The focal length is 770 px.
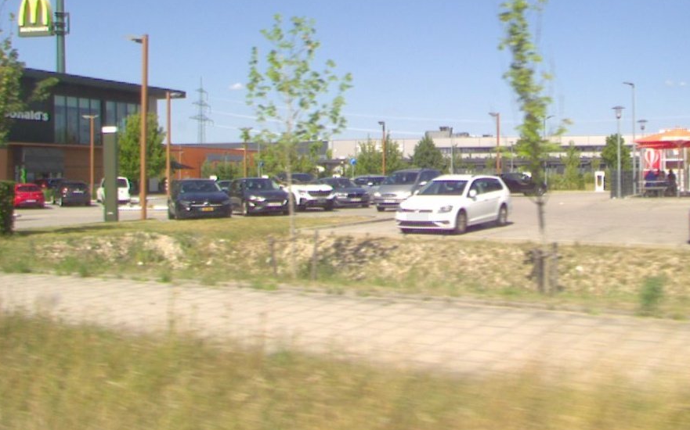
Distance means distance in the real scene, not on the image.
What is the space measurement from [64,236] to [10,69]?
158 inches

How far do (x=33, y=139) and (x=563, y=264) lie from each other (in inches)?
2143

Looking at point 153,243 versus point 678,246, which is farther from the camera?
point 153,243

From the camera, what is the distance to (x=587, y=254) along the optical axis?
15581mm

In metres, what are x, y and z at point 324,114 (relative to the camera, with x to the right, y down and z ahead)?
(-0.37, -1.91, 15.23)

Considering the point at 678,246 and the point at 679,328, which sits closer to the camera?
the point at 679,328

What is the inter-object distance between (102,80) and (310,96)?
177ft

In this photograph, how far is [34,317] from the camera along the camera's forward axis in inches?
315

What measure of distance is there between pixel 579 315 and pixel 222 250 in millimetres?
13042

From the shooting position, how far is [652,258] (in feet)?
48.2

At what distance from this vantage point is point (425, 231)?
2090cm

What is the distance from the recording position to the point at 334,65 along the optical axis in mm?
15704

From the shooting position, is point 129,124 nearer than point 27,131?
Yes

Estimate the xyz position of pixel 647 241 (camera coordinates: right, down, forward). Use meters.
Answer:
(6.94, 0.59, 17.00)

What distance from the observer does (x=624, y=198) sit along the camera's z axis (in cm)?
3387

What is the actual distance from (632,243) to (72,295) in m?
11.6

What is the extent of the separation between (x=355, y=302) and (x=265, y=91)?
736cm

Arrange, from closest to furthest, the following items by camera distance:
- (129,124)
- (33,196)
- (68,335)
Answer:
(68,335) < (129,124) < (33,196)

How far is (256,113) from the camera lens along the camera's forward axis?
15.4 m

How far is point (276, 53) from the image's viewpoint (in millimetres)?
15496

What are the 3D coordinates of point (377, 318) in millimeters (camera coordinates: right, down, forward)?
(355, 1025, 7979)

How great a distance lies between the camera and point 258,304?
9.12 m

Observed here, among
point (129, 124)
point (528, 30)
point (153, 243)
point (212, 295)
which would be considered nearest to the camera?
point (212, 295)
